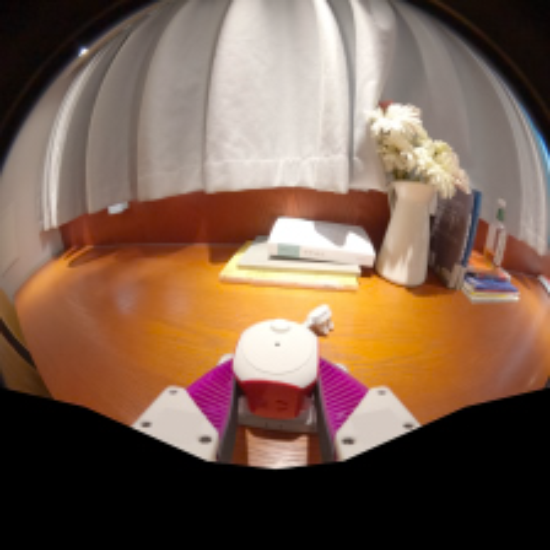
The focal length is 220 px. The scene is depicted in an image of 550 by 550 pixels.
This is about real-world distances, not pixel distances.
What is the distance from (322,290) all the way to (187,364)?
271 millimetres

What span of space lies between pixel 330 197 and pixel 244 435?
527mm

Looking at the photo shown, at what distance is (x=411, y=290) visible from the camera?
1.264ft

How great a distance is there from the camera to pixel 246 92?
1.197 ft

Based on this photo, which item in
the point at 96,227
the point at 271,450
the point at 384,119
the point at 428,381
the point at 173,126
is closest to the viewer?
the point at 271,450

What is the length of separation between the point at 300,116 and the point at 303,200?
24.2 centimetres

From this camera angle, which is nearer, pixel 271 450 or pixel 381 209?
pixel 271 450

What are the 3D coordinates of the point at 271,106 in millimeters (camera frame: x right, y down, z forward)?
(-10, -400, 396)

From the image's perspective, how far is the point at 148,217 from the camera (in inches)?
25.32

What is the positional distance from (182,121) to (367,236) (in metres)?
0.494

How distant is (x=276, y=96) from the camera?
379 mm

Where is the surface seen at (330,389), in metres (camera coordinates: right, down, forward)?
(0.030, 0.064, 0.104)

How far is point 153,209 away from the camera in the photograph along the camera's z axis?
0.627m

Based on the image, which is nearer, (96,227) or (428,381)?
(428,381)

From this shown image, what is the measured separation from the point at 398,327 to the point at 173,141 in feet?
2.180

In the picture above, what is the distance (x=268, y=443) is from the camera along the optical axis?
0.162m

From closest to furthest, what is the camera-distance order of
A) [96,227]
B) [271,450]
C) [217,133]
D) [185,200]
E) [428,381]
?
1. [271,450]
2. [428,381]
3. [217,133]
4. [185,200]
5. [96,227]

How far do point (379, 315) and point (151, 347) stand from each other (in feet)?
1.222

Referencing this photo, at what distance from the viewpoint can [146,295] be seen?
15.64 inches

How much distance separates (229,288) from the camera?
1.376ft

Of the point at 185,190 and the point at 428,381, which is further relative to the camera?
the point at 185,190

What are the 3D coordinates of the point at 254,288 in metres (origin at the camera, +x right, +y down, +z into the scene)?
(-0.041, 0.027, 0.417)

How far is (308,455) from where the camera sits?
147mm
